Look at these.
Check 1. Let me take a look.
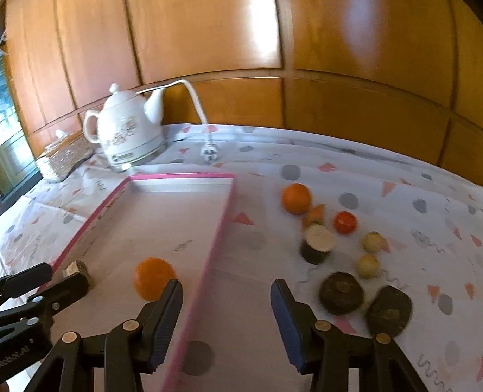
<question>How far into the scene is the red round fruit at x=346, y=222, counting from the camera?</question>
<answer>The red round fruit at x=346, y=222 sits about 0.236 m away.</answer>
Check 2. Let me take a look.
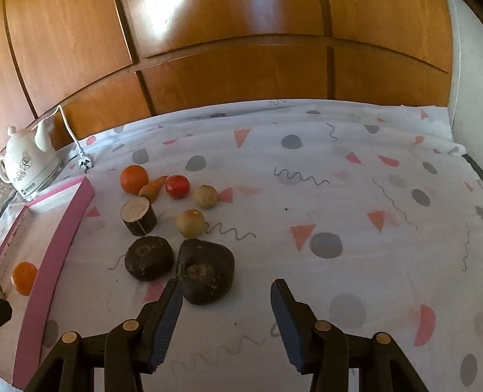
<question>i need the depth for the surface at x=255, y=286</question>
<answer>It's about 0.154 m away.</answer>
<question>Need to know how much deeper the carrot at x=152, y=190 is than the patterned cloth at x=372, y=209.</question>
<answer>The carrot at x=152, y=190 is farther by 0.048 m.</answer>
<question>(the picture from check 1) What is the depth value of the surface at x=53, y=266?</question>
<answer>That's 0.174 m.</answer>
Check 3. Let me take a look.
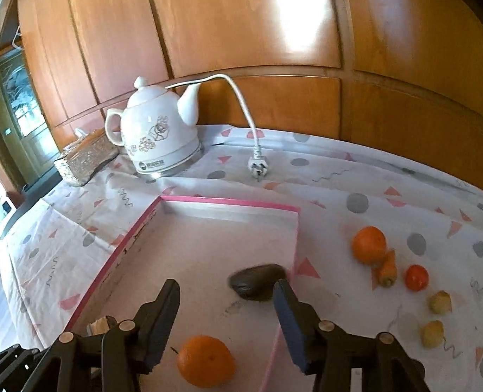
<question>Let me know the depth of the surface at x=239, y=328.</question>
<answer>The depth is 0.157 m.</answer>
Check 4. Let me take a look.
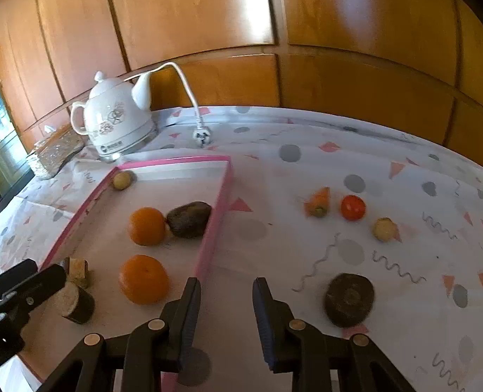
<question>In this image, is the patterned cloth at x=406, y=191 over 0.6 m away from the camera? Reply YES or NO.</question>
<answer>NO</answer>
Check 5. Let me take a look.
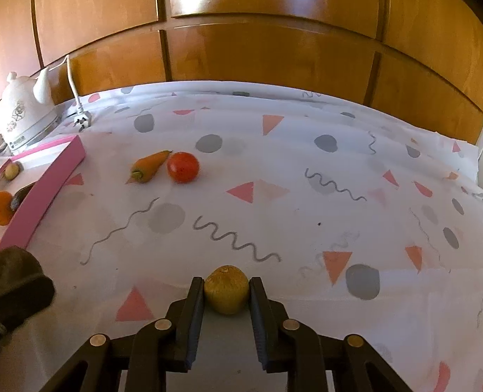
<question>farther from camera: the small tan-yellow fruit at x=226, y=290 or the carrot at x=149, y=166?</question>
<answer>The carrot, I'd say.</answer>
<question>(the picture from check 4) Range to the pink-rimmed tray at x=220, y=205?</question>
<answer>I'd estimate 0.215 m.</answer>
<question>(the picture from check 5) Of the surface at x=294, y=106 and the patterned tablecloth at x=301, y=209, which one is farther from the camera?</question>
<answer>The farther one is the surface at x=294, y=106.</answer>
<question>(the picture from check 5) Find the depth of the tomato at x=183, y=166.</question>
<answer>Roughly 0.183 m from the viewpoint.</answer>
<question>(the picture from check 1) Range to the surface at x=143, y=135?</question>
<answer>Depth: 0.418 m.</answer>
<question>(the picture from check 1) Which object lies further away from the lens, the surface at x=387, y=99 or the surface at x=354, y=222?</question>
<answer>The surface at x=387, y=99, it's more distant.</answer>
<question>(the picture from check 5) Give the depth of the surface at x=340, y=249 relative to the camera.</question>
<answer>The camera is 0.146 m from the surface at x=340, y=249.</answer>
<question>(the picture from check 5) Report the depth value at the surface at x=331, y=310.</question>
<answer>About 0.112 m from the camera.</answer>
